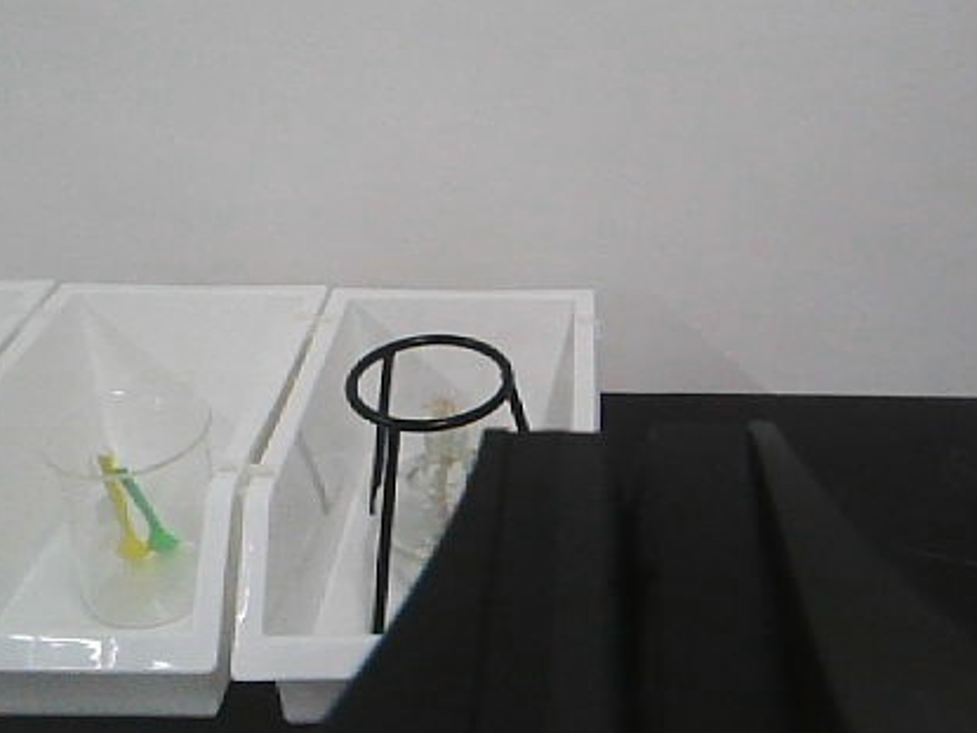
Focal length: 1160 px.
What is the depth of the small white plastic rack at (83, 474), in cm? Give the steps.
Actual span ≈ 23.7 cm
Endpoints: (23, 711), (131, 287)
Span in the image = sqrt((131 - 23)^2 + (711 - 287)^2) = 438 px
Depth = focal length * actual span / span in the image = 1160 * 23.7 / 438 = 62.8 cm
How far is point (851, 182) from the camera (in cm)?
73.5
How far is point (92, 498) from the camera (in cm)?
55.8
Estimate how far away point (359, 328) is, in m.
0.678
